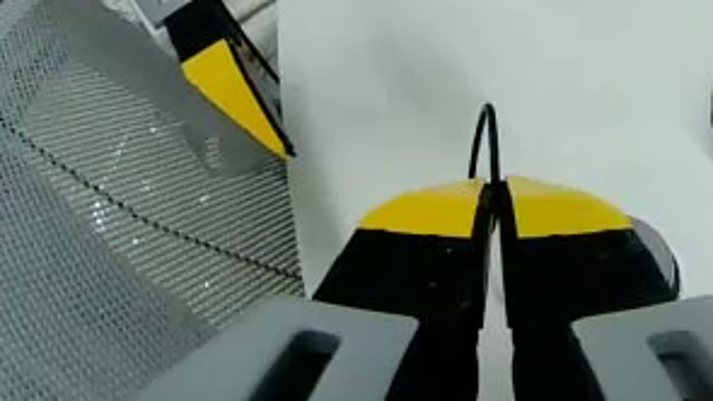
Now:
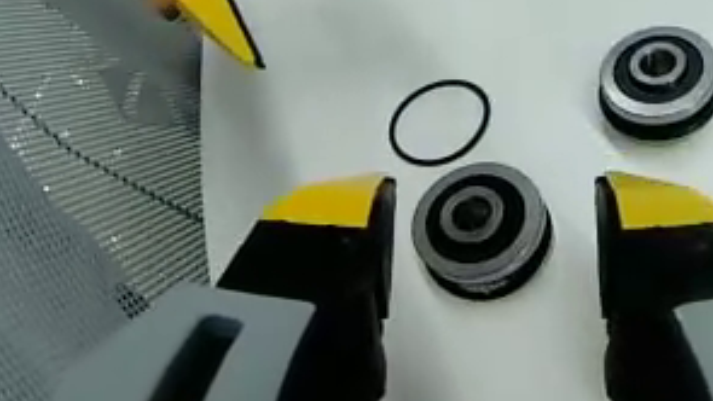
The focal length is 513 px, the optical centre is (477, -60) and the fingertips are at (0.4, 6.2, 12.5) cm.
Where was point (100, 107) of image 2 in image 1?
[181, 164]
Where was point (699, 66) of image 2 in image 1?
out of view
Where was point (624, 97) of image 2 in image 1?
out of view
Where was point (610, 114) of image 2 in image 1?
out of view
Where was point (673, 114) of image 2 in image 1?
out of view
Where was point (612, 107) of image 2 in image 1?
out of view
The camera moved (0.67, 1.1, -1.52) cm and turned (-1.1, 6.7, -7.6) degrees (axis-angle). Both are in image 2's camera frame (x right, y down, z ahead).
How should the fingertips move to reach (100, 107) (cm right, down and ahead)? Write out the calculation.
In image 1: (181, 164)
Lens distortion: too large to triangulate
Estimated depth: about 20.2 cm
Right of the camera: about -19.5 cm
Down from the camera: about 8.7 cm
Offset = (right, down, depth) - fingertips = (-19.5, 8.7, 20.2) - (0.4, 6.2, 12.5) = (-19.9, 2.5, 7.7) cm
Would the fingertips close on that exact spot? no
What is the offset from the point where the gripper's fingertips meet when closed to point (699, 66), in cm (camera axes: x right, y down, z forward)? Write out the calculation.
In image 1: out of view, so can't triangulate
Estimated depth: about 15.5 cm
Right of the camera: about 7.3 cm
Down from the camera: about 4.2 cm
Offset = (right, down, depth) - fingertips = (7.3, 4.2, 15.5) - (0.4, 6.2, 12.5) = (6.9, -2.0, 3.0) cm
Would the fingertips close on that exact spot? no
